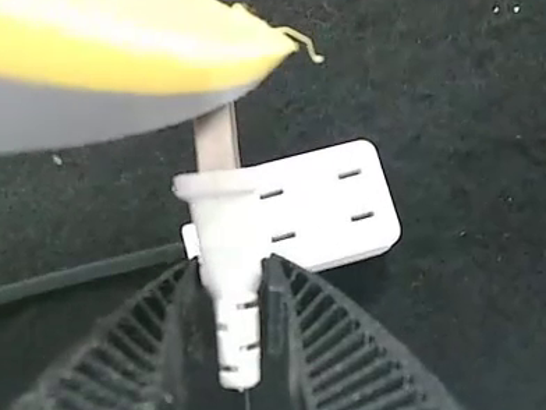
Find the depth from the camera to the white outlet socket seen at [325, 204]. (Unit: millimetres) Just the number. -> 168
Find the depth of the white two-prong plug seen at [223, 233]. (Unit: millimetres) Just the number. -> 120
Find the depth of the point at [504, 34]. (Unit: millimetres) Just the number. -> 204
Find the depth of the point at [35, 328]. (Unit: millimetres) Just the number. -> 174
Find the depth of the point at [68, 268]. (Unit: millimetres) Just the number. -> 178
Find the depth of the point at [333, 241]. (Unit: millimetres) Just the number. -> 166
